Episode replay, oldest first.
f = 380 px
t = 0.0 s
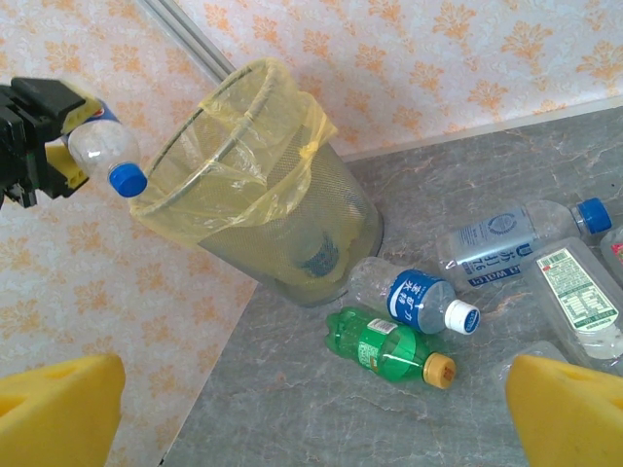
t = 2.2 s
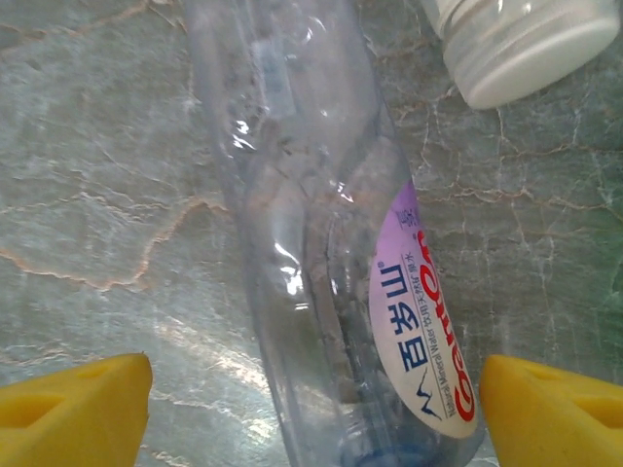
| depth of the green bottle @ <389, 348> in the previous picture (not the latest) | 15.3 inches |
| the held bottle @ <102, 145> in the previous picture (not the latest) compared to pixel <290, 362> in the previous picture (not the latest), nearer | the held bottle @ <102, 145> in the previous picture (not the latest) |
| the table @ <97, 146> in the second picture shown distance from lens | 6.5 inches |
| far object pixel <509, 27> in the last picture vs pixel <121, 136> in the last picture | pixel <121, 136> in the last picture |
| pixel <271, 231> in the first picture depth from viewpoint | 18.0 inches |
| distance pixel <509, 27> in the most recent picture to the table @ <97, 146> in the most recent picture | 6.3 inches |
